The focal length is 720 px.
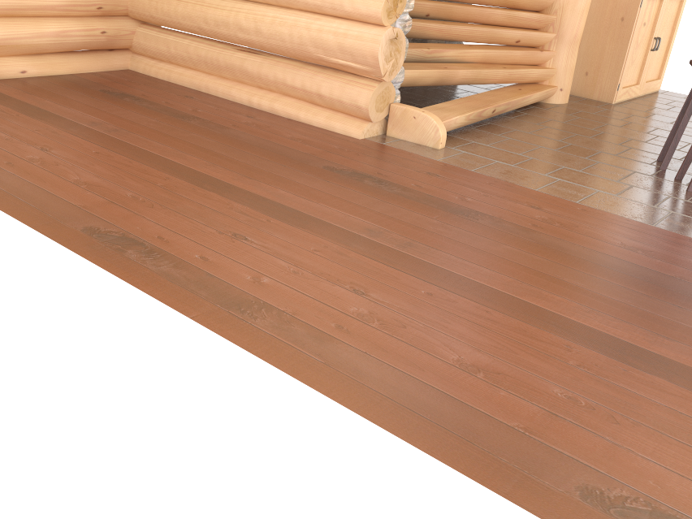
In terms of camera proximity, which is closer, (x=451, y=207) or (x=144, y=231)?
(x=144, y=231)

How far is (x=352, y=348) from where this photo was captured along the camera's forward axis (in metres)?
2.89

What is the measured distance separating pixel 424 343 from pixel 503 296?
2.24ft

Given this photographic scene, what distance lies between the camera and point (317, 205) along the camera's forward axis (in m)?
4.37

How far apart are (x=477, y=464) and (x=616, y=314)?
4.84 ft

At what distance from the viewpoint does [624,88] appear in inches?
348

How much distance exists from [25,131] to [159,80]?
7.62 feet

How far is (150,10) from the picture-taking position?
7.11 meters

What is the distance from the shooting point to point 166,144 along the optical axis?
519 cm

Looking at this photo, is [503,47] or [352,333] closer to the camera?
[352,333]

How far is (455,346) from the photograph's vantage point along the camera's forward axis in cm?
300

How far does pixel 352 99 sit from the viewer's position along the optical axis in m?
5.89

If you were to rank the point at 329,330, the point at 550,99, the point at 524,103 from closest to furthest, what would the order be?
the point at 329,330 → the point at 524,103 → the point at 550,99

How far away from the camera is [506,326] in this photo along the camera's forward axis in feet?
10.5

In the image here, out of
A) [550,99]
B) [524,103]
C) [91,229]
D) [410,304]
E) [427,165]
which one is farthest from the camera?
[550,99]

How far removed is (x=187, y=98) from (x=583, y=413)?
16.4ft

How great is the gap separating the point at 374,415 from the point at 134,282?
133 cm

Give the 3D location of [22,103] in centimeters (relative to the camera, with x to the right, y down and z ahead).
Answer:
(-262, -126, 578)

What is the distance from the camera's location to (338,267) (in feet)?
11.7

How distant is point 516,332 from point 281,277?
1.10 metres

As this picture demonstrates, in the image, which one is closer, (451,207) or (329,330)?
(329,330)

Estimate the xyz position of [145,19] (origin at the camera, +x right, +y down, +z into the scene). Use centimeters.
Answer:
(-203, -242, 727)

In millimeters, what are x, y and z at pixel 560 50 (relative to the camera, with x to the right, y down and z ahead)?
(2378, -2312, 8122)
